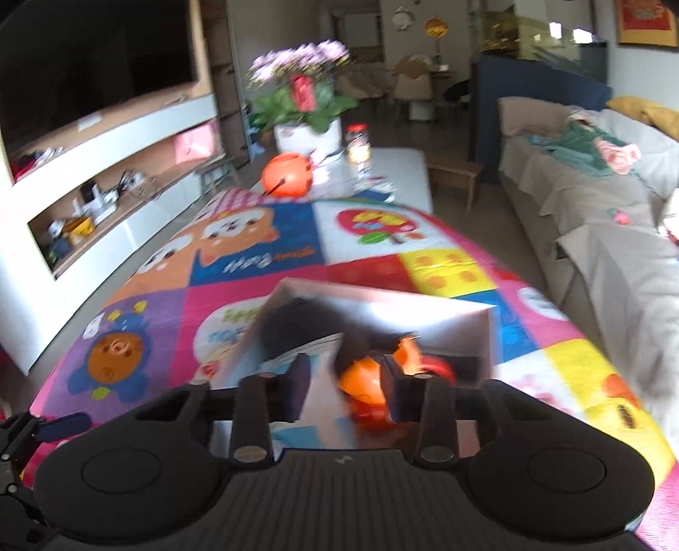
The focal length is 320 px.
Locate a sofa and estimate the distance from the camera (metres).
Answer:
(594, 198), 0.747 metres

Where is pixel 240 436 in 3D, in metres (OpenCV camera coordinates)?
(-0.023, 0.033, 0.062)

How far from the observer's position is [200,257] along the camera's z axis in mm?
434

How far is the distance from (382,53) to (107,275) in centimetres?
520.5

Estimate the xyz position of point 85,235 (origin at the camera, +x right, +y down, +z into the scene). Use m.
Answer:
(-1.442, -0.283, 1.311)

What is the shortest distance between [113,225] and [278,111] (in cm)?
116.6

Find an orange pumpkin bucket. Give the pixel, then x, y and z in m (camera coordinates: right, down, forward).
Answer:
[286, 175], at (-0.155, -0.302, 0.815)

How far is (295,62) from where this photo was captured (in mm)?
907

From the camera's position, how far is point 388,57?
4191 millimetres

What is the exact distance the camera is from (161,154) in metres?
1.958

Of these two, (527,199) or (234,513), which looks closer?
(234,513)

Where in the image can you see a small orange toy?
[364,386]

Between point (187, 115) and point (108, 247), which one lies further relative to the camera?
point (187, 115)

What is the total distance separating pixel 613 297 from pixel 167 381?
84.7 cm

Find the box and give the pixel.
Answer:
[484,334]

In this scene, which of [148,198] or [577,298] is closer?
[577,298]

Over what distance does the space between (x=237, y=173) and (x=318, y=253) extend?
7.699 feet

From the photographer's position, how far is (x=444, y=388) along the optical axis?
0.087 meters

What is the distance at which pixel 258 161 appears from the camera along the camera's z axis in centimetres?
268.1

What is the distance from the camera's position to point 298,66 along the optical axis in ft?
3.053

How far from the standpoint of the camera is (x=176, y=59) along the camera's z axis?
5.290 feet

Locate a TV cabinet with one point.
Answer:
[110, 169]
